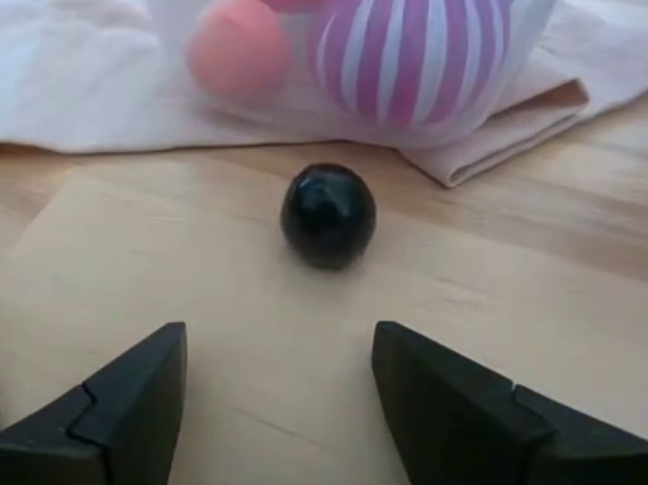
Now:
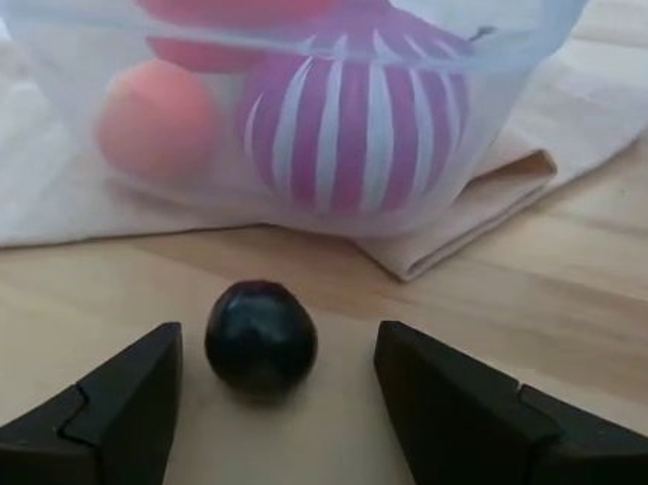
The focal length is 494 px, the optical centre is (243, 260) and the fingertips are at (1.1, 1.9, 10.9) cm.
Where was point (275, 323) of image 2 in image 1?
[344, 197]
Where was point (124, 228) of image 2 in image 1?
[206, 139]
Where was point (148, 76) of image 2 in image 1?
[235, 3]
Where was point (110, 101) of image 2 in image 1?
[203, 25]
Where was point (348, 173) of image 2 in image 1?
[406, 84]
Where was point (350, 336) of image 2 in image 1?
[400, 227]
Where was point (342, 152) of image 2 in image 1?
[403, 63]
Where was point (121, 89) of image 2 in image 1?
[213, 14]
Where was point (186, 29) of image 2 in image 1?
out of view
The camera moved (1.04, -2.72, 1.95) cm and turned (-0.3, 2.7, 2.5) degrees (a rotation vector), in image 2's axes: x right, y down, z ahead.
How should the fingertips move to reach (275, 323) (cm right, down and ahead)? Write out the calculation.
In image 1: (344, 197)
Lens distortion: small
With the camera's turn undone = (344, 197) rotated by (0.3, -2.7, -2.5) degrees = (317, 191)
Shift in y = 191 - 323 = -132 px
Pixels from centre = 191 - 260 = -69 px
Depth = (focal length · move down - pixels from centre · move ahead) / shift = (494 · (-2.72) - (-69) · 1.95) / (-132) = (-1343.68 - (-134.55)) / (-132) = -1209.13 / (-132) = 9.2 cm
Right of the camera = (x - centre x) · depth / focal length = (275 - 243) · 9.2 / 494 = 0.6 cm
Down from the camera = (y - centre y) · depth / focal length = (323 - 260) · 9.2 / 494 = 1.2 cm
From the fingertips = (right, down, depth) - fingertips = (0.6, 1.2, 9.2) - (1.1, 1.9, 10.9) = (-0.5, -0.7, -1.7) cm
Is that point where the fingertips would close? maybe
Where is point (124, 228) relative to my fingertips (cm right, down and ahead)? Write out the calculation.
In image 1: (206, 139)
Lens distortion: small
With the camera's turn undone = (206, 139) rotated by (0.3, -2.7, -2.5) degrees = (177, 138)
Shift in y = 138 - 228 = -90 px
Pixels from centre = 138 - 260 = -122 px
Depth = (focal length · move down - pixels from centre · move ahead) / shift = (494 · (-2.72) - (-122) · 1.95) / (-90) = (-1343.68 - (-237.9)) / (-90) = -1105.78 / (-90) = 12.3 cm
Right of the camera = (x - centre x) · depth / focal length = (124 - 243) · 12.3 / 494 = -3.0 cm
Down from the camera = (y - centre y) · depth / focal length = (228 - 260) · 12.3 / 494 = -0.8 cm
From the fingertips = (right, down, depth) - fingertips = (-3.0, -0.8, 12.3) - (1.1, 1.9, 10.9) = (-4.1, -2.7, 1.4) cm
Is that point where the fingertips would close? no
